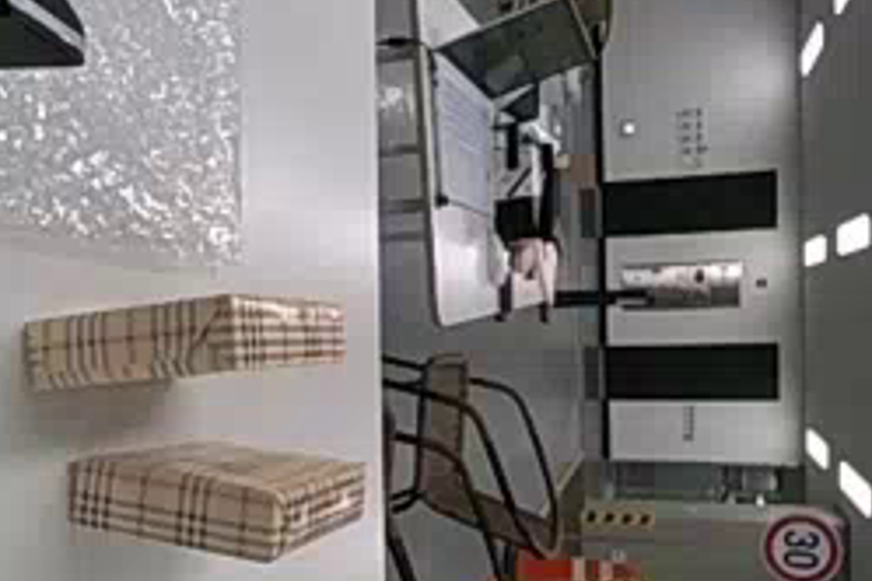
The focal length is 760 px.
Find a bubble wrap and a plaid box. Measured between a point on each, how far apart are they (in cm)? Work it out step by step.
Bubble wrap: at (64, 159), depth ≈ 35.4 cm
Plaid box: at (225, 334), depth ≈ 29.7 cm
Gap in the image plane ≈ 12.5 cm
Depth gap = 35.4 − 29.7 = 5.7 cm
Total distance = √(gap in the image plane² + depth gap²) = √(12.5² + 5.7²) = 13.7 cm
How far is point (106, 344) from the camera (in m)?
0.31
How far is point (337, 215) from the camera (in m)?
0.64
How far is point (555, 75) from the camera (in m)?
1.55
